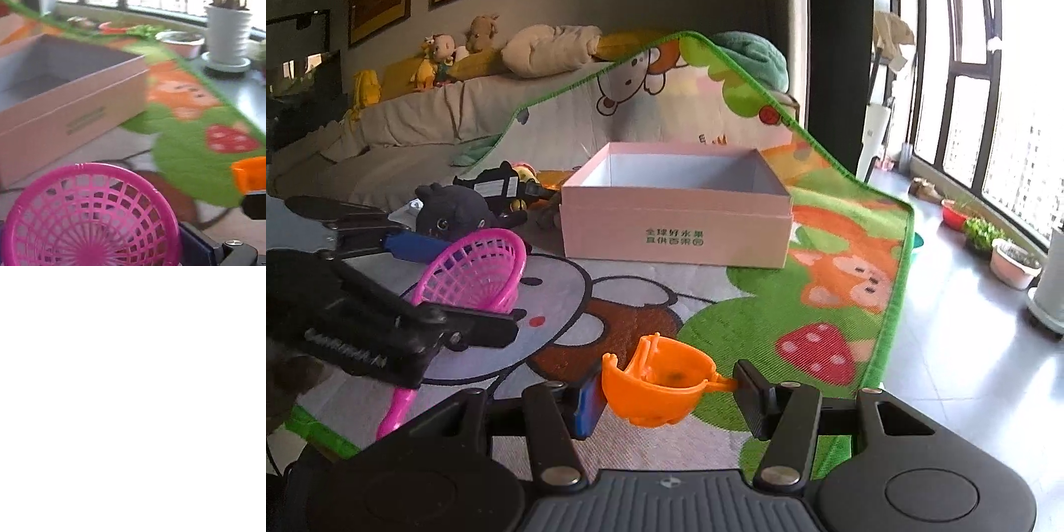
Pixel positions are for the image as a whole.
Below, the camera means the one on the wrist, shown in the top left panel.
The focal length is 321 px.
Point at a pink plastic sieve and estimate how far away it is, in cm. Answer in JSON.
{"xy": [89, 238], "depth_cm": 13.4}
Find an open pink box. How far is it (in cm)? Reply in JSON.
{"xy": [46, 120], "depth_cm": 29.9}
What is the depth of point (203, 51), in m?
2.152
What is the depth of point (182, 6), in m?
2.463
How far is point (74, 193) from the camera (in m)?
0.138
